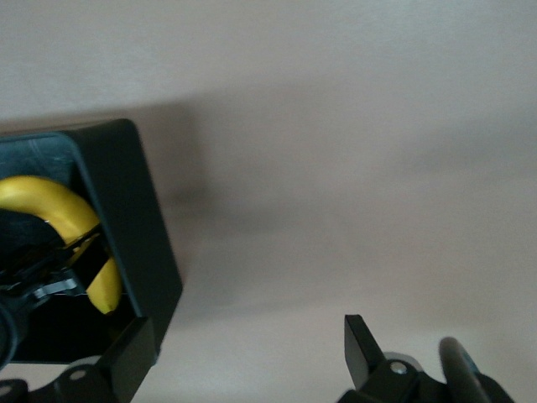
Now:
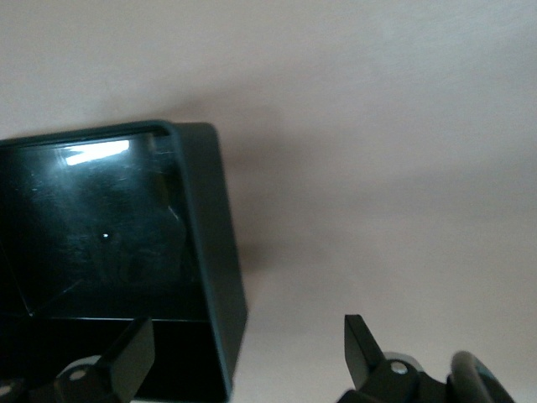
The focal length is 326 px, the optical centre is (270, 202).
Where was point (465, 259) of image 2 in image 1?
[369, 238]
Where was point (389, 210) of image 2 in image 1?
[302, 196]
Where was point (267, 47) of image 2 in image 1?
[179, 47]
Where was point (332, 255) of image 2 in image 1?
[256, 236]
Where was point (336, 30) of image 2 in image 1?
[240, 32]
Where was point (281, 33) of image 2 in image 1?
[190, 33]
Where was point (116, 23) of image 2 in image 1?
[30, 19]
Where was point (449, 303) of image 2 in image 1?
[358, 275]
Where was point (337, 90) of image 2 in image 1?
[247, 88]
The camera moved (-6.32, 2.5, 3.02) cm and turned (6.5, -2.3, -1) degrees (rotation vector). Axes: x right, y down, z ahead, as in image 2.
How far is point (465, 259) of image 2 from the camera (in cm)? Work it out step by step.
Match in image 1: (369, 238)
Lens distortion: small
Corrected for the turn = (369, 238) rotated by (-6.5, 2.3, 1) degrees = (385, 279)
Parallax in x = 385 − 465 = -80 px
Pixels from centre = 385 − 270 = 115 px
Depth = (focal length × move right − pixels from centre × move ahead) / parallax = (326 × (-6.32) − 115 × 3.02) / (-80) = (-2060.32 − 347.3) / (-80) = -2407.62 / (-80) = 30.1 cm
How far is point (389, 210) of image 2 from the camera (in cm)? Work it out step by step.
Match in image 1: (302, 196)
Lens distortion: small
Corrected for the turn = (302, 196) rotated by (-6.5, 2.3, 1) degrees = (315, 234)
Parallax in x = 315 − 389 = -74 px
Pixels from centre = 315 − 270 = 45 px
Depth = (focal length × move right − pixels from centre × move ahead) / parallax = (326 × (-6.32) − 45 × 3.02) / (-74) = (-2060.32 − 135.9) / (-74) = -2196.22 / (-74) = 29.7 cm
